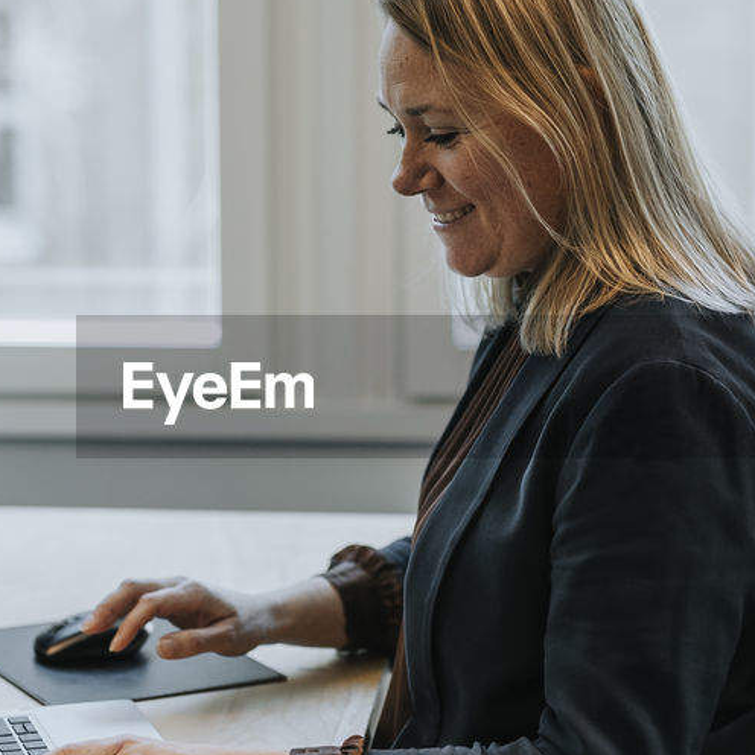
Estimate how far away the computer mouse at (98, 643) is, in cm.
140.5
